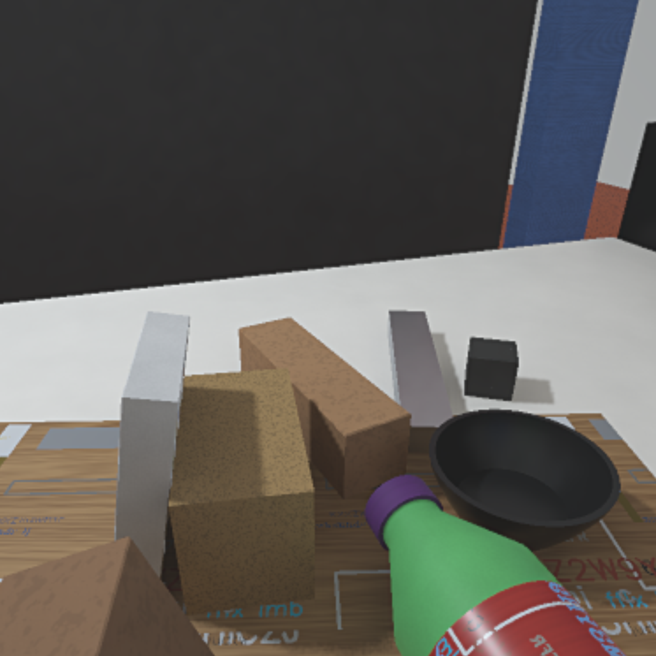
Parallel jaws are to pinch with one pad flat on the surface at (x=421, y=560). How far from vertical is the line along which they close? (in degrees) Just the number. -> 45
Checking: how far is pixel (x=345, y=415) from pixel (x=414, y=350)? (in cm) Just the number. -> 13
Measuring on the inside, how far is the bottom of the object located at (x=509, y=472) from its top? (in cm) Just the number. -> 3
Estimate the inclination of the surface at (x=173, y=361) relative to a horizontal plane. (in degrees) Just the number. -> 12
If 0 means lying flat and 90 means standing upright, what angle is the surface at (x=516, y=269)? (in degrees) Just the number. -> 0
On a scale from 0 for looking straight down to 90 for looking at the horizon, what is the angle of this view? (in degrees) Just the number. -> 65
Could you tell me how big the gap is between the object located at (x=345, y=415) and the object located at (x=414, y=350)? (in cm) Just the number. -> 1
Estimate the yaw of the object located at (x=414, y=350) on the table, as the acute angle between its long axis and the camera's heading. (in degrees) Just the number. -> 3
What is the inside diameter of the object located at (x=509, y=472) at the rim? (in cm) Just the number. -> 8
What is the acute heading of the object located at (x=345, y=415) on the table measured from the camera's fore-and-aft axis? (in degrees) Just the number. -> 30
